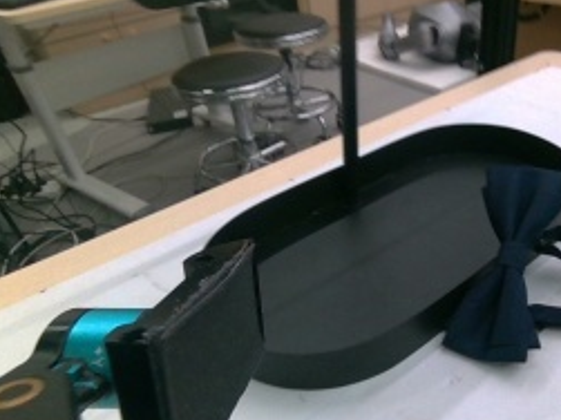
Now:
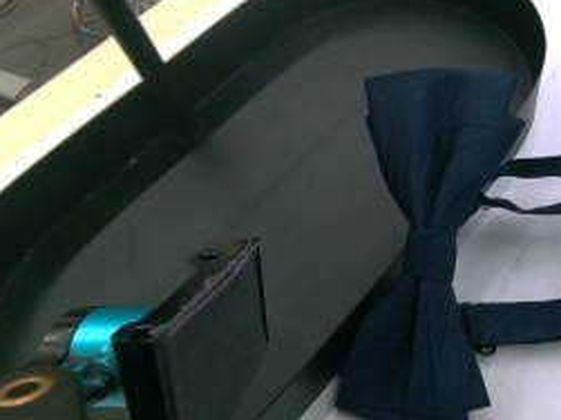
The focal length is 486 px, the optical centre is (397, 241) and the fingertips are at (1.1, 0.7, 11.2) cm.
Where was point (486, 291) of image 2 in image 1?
[539, 300]
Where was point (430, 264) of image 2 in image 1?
[514, 258]
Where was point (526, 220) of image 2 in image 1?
out of view
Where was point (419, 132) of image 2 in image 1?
[513, 193]
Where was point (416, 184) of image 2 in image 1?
[510, 218]
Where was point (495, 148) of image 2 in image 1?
[553, 207]
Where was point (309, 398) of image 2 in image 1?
[422, 339]
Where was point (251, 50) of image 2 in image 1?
[397, 166]
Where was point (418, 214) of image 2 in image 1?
[509, 232]
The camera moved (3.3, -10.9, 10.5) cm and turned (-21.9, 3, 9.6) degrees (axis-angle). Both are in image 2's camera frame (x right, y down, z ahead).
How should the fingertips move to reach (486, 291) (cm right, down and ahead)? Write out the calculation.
Same point in image 1: (539, 300)
Lens distortion: small
Corrected for the turn = (539, 300) rotated by (21.9, -3, -9.6) degrees = (508, 89)
Disparity in y = 89 - 291 = -202 px
Pixels from centre = 89 - 241 = -152 px
Depth = (focal length × move down - pixels from centre × move ahead) / disparity = (486 × (-10.9) - (-152) × 10.5) / (-202) = (-5297.4 - (-1596)) / (-202) = -3701.4 / (-202) = 18.3 cm
Right of the camera = (x - centre x) × depth / focal length = (486 - 397) × 18.3 / 486 = 3.4 cm
Down from the camera = (y - centre y) × depth / focal length = (291 - 241) × 18.3 / 486 = 1.9 cm
Offset = (right, down, depth) - fingertips = (3.4, 1.9, 18.3) - (1.1, 0.7, 11.2) = (2.3, 1.2, 7.1) cm
Between the fingers? no
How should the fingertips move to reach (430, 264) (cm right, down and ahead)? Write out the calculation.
Same point in image 1: (514, 258)
Lens distortion: small
Corrected for the turn = (514, 258) rotated by (21.9, -3, -9.6) degrees = (479, 47)
Disparity in y = 47 - 264 = -217 px
Pixels from centre = 47 - 241 = -194 px
Depth = (focal length × move down - pixels from centre × move ahead) / disparity = (486 × (-10.9) - (-194) × 10.5) / (-217) = (-5297.4 - (-2037)) / (-217) = -3260.4 / (-217) = 15.0 cm
Right of the camera = (x - centre x) × depth / focal length = (430 - 397) × 15.0 / 486 = 1.0 cm
Down from the camera = (y - centre y) × depth / focal length = (264 - 241) × 15.0 / 486 = 0.7 cm
Offset = (right, down, depth) - fingertips = (1.0, 0.7, 15.0) - (1.1, 0.7, 11.2) = (-0.1, 0.0, 3.8) cm
Between the fingers? no
